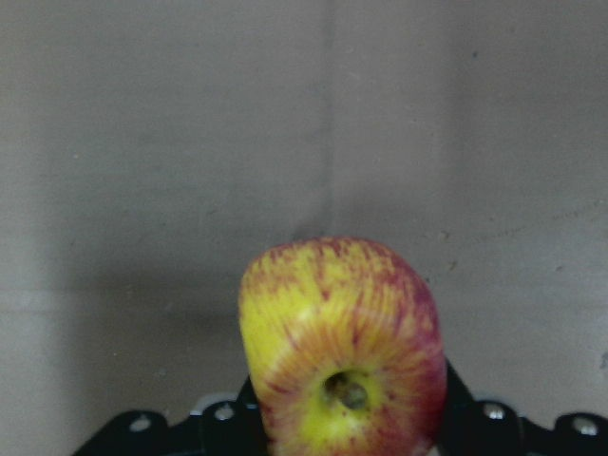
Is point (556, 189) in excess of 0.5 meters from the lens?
No
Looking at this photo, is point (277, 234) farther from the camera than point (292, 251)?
Yes
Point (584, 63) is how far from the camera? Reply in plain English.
Its depth is about 0.191 meters.
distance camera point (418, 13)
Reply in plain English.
It's roughly 0.184 meters from the lens.
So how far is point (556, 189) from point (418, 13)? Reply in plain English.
0.099 meters
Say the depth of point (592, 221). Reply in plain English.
I'd estimate 0.203 meters.
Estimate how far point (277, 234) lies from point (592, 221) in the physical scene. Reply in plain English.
Around 0.144 meters.
